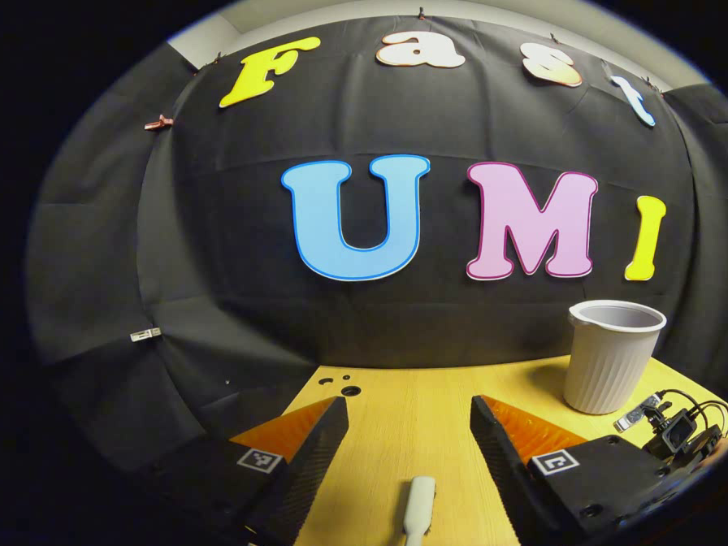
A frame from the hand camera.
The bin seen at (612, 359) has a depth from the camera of 26.5 centimetres.
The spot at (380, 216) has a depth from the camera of 48.7 centimetres.
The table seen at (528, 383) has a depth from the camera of 46.7 centimetres.
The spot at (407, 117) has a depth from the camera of 44.3 centimetres.
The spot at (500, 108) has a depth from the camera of 40.7 centimetres.
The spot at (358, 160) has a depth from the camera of 47.1 centimetres.
